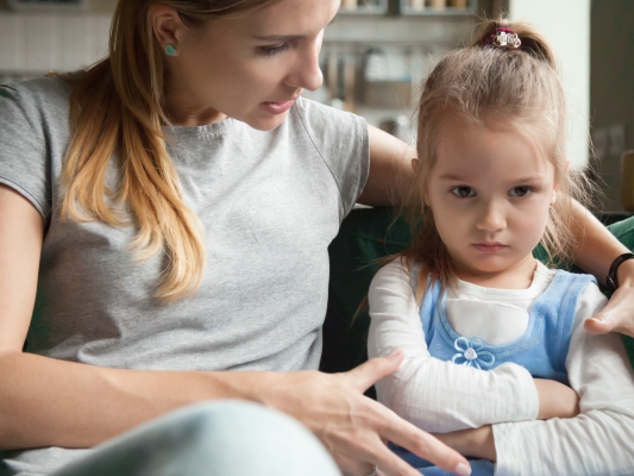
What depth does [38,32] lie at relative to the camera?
15.9 feet

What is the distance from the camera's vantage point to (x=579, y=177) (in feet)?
4.00

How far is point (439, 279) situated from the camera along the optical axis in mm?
1077

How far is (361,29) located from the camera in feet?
16.7

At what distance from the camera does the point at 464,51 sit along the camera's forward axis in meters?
1.11

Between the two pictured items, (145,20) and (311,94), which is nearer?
(145,20)

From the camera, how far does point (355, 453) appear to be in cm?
82

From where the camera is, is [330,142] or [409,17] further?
[409,17]

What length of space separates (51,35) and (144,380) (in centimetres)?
457

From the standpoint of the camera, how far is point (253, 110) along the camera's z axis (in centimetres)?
104

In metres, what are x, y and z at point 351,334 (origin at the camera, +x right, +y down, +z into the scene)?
(0.06, 0.16, 1.28)

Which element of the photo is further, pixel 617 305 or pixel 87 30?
pixel 87 30

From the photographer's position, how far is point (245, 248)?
106 cm

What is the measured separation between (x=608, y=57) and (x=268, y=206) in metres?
2.49

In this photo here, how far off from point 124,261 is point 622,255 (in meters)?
0.69

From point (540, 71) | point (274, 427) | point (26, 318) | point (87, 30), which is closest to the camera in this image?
point (274, 427)

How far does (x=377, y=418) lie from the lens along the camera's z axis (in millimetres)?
814

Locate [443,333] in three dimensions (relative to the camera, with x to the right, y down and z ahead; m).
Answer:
(0.17, 0.13, 1.02)

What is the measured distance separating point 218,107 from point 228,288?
0.84 ft

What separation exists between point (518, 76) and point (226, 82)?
0.40 m

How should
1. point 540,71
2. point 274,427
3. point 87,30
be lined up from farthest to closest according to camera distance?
point 87,30
point 540,71
point 274,427

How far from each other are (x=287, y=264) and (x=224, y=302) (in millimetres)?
117

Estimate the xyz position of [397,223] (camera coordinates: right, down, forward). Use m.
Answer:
(0.14, -0.03, 1.30)
